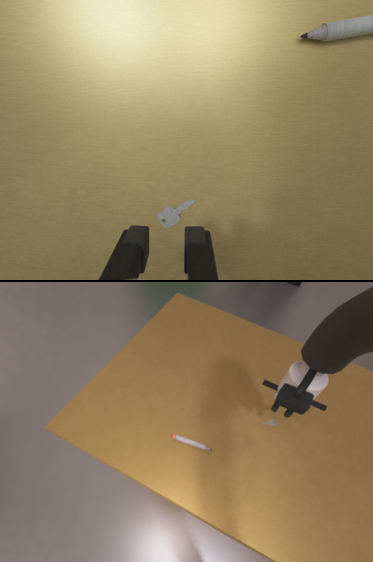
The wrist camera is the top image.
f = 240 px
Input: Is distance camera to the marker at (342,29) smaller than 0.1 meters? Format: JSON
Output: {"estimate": false}
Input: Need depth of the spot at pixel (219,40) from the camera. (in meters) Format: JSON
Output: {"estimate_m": 0.214}
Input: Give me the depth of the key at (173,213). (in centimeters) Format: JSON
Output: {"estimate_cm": 23.6}
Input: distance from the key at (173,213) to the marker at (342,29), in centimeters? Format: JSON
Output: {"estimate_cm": 21.4}
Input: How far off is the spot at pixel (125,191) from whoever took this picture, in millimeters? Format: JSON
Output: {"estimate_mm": 238}
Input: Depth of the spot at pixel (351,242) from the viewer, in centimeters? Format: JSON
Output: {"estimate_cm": 23.4}
